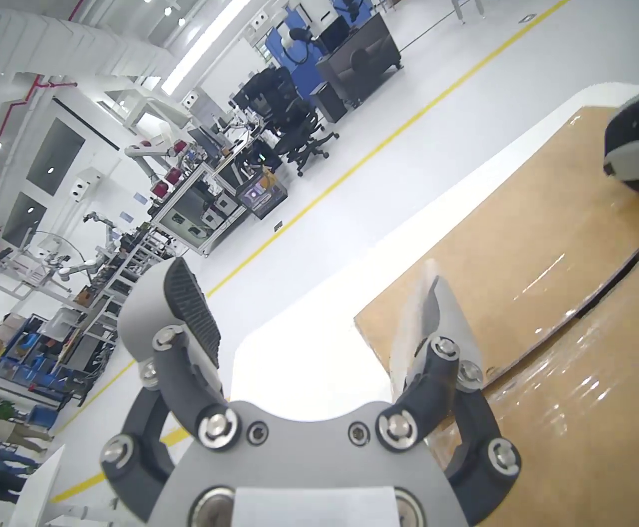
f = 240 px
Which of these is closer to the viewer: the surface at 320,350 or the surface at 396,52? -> The surface at 320,350 is in front.
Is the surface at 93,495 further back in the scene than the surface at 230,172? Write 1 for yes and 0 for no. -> 0
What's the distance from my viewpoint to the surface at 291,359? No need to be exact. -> It's 0.5 meters away.
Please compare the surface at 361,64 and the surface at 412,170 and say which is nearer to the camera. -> The surface at 412,170, I think.
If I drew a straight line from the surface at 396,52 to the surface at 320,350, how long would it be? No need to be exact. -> The distance is about 3.7 meters.
